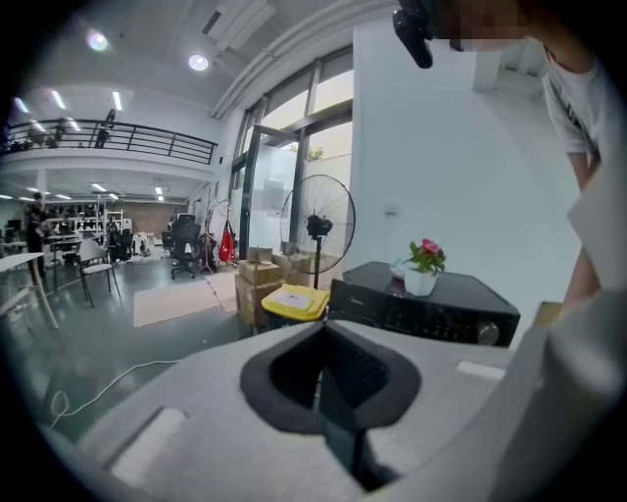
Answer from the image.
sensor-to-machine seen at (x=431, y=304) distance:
31cm
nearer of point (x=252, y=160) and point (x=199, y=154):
Point (x=252, y=160)
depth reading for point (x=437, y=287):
41cm
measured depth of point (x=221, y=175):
312cm
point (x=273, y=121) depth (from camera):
242cm
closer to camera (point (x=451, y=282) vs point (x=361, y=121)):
Point (x=451, y=282)
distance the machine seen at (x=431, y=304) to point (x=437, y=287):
16cm
